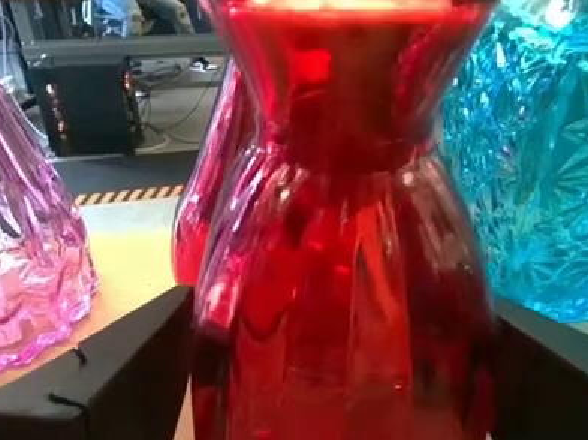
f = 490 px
Query: wrist view, how much up or down to line the jaws with the red vase at 338,297 in cm?
Result: Approximately 2.1 cm up.
